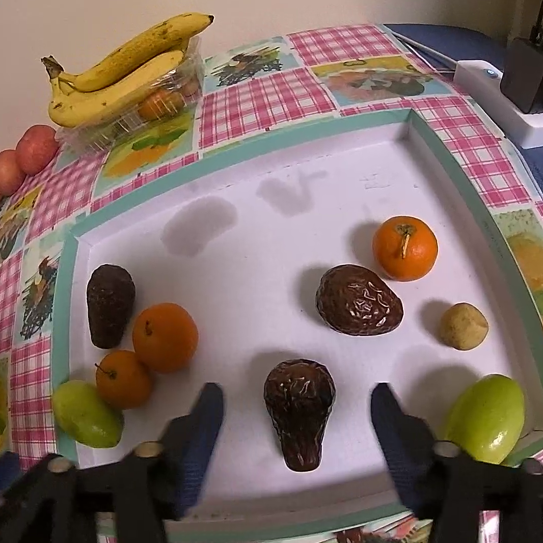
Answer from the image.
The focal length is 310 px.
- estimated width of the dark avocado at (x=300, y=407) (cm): 2.8
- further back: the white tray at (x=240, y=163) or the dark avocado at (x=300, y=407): white tray
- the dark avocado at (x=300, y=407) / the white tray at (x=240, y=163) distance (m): 0.169
